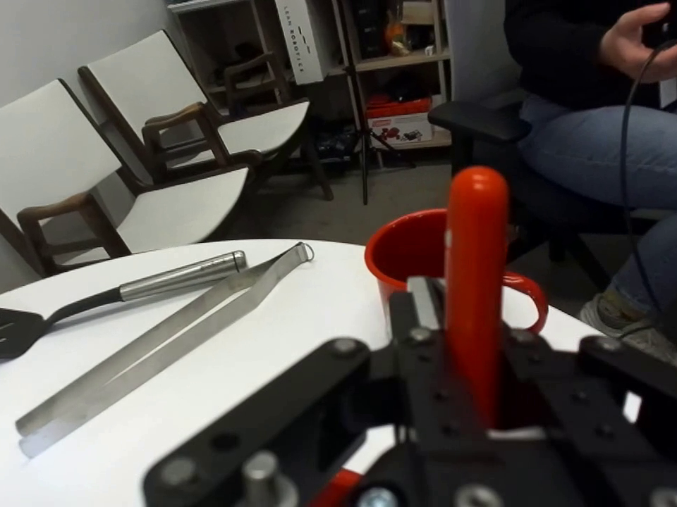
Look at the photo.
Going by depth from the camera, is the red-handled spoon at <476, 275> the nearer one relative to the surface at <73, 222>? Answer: Yes
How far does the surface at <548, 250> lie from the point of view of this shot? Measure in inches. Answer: Approximately 65.4in.
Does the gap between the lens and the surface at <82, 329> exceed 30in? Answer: No
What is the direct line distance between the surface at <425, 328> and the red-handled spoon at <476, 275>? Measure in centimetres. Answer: About 2.2cm.
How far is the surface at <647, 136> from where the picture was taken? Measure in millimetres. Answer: Roughly 871mm.
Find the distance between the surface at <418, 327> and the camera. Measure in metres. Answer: Roughly 0.132m from the viewpoint.
